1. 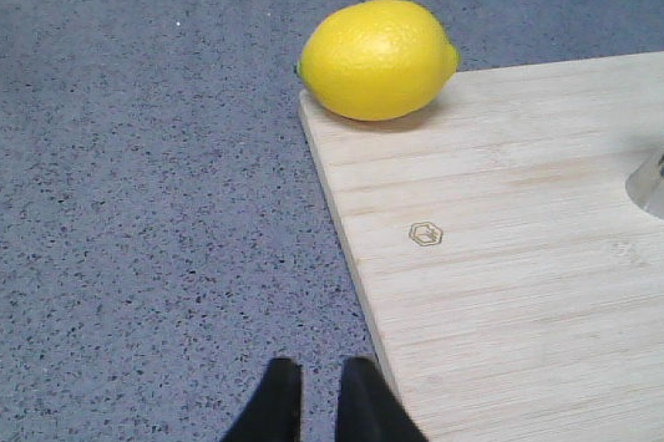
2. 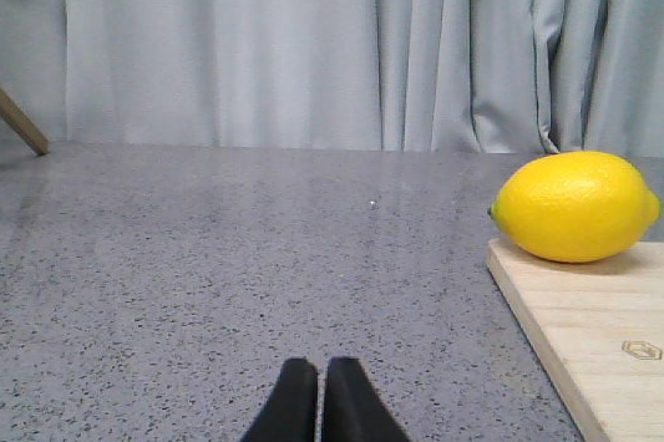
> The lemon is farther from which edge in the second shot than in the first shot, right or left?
left
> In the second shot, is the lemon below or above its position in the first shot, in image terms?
below
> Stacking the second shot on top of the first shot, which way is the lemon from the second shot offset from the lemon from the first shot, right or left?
right
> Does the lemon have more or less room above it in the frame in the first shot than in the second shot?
less
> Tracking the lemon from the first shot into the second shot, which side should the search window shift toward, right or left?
right
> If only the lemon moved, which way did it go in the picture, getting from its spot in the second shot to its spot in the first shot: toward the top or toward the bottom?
toward the top
